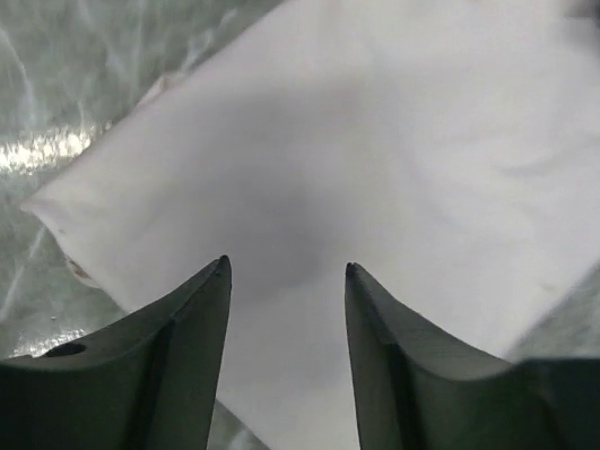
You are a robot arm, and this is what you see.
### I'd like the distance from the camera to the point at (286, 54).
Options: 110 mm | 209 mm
209 mm

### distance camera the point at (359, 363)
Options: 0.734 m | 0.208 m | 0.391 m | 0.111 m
0.111 m

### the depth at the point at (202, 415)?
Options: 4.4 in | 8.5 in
4.4 in

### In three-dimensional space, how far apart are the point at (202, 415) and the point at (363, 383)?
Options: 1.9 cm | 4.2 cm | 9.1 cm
4.2 cm

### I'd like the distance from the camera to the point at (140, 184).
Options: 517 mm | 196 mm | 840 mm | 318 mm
196 mm

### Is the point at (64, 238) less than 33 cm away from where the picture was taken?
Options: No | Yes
Yes

